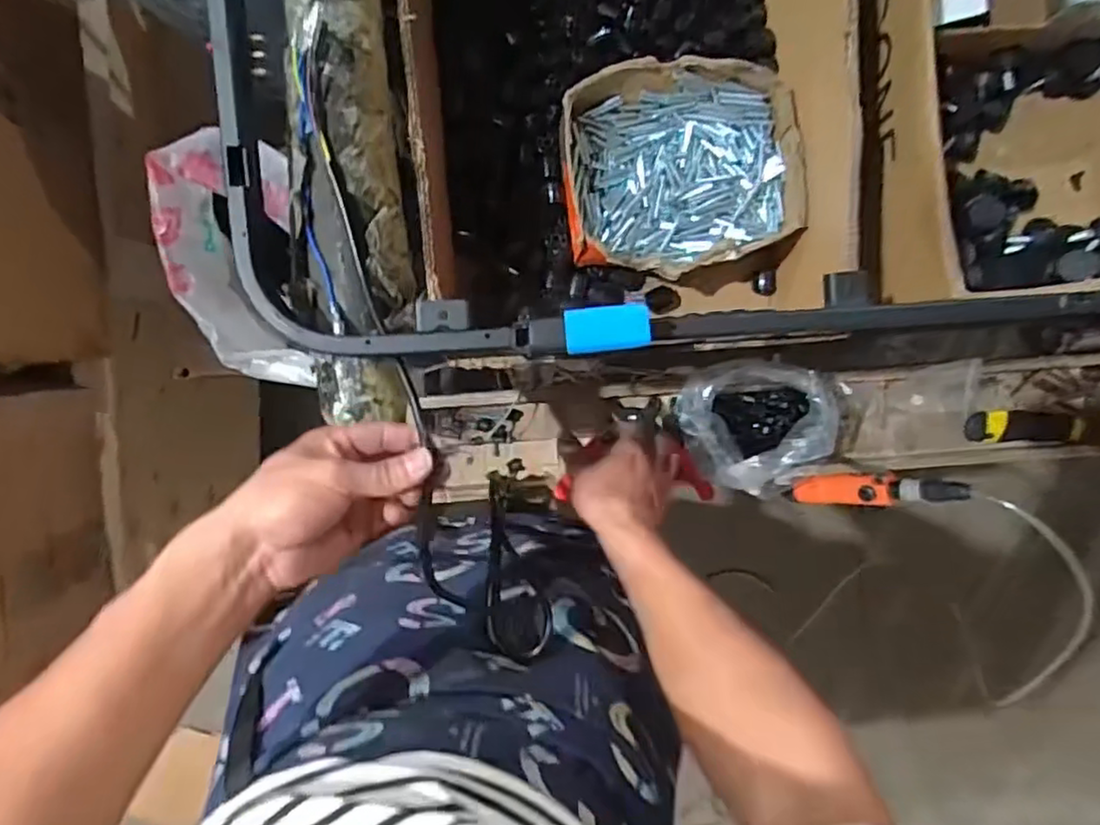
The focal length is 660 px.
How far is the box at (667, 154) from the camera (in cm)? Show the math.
Edge pixels: (560, 165), (805, 165)
True size ≈ 20.9 cm
Size in pixels = 805 − 560 = 245 px
Depth = focal length × true size / size in pixels = 660 × 20.9 / 245 = 56.3 cm
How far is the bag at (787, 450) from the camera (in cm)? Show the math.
Edge pixels: (677, 423), (843, 423)
True size ≈ 18.8 cm
Size in pixels = 843 − 677 = 166 px
Depth = focal length × true size / size in pixels = 660 × 18.8 / 166 = 74.7 cm
